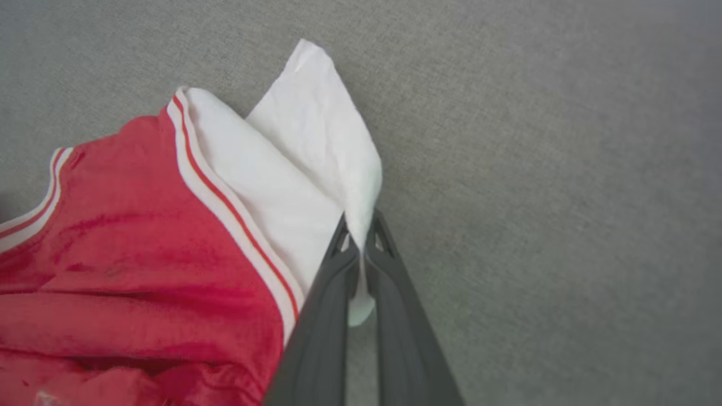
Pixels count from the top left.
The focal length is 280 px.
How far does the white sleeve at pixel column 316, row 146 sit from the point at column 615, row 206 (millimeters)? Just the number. 159
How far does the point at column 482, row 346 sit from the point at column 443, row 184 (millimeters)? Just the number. 81
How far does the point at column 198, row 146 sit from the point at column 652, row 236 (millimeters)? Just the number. 239
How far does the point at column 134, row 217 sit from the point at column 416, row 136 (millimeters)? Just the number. 160
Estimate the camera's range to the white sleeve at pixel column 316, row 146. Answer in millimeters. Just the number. 152
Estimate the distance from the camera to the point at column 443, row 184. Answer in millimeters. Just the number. 142
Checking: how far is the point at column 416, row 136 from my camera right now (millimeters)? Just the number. 148
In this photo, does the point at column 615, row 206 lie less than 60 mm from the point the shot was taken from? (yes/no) no
